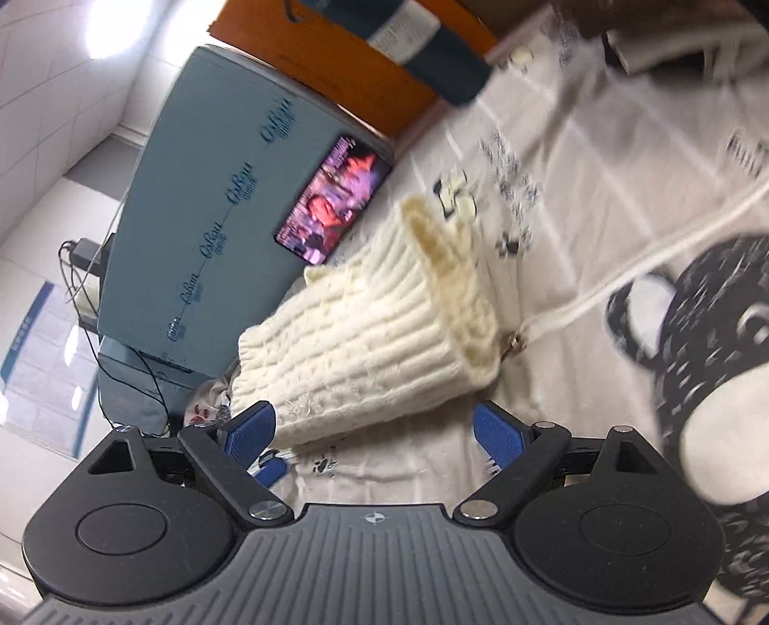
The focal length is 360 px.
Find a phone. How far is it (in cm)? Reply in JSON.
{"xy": [353, 172], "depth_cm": 38.4}
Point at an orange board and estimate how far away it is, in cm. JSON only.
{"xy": [313, 51], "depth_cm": 32.4}
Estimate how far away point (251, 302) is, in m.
0.493
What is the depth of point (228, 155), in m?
0.356
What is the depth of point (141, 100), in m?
2.840
